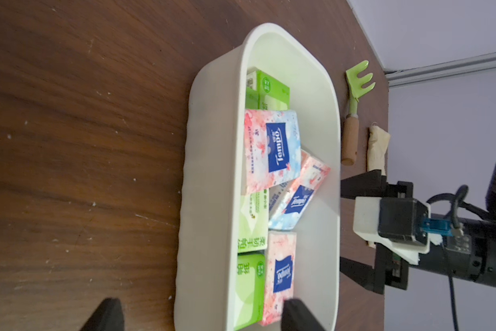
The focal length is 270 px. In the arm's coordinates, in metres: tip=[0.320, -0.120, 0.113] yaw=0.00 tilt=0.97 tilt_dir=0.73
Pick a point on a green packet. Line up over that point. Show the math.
Green packet: pixel (250, 279)
Where the gripper would land: (91, 252)
Offset right in the image ~ 0.111 m
Offset up in the image ~ -0.034 m
Image right, in the arm's axes = (cos(yaw), sin(yaw)) = (cos(0.00), sin(0.00)) = (1.000, 0.000)
Image up, in the arm's axes = (-sin(yaw), cos(yaw)) = (0.000, 1.000)
Move = offset right * image right + offset up * image up = 0.111 * (1.000, 0.000) + (-0.034) * (0.000, 1.000) = (0.111, -0.034) m
Goal = tip + move = (0.320, -0.120) + (0.111, -0.034) = (0.431, -0.154) m
Distance to move = sqrt(0.111**2 + (-0.034)**2) = 0.116 m
Lined up before moving (within 0.02 m)? 0.116 >= 0.02, so no
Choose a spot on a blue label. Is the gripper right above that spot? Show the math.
Blue label: pixel (276, 128)
Where the gripper would land: (91, 252)
Offset right in the image ~ 0.110 m
Offset up in the image ~ 0.075 m
Image right, in the arm's axes = (cos(yaw), sin(yaw)) = (cos(0.00), sin(0.00)) = (1.000, 0.000)
Image up, in the arm's axes = (-sin(yaw), cos(yaw)) = (0.000, 1.000)
Move = offset right * image right + offset up * image up = 0.110 * (1.000, 0.000) + 0.075 * (0.000, 1.000) = (0.110, 0.075) m
Goal = tip + move = (0.320, -0.120) + (0.110, 0.075) = (0.430, -0.045) m
Distance to move = sqrt(0.110**2 + 0.075**2) = 0.133 m
Lined up (within 0.02 m)? 0.133 >= 0.02, so no
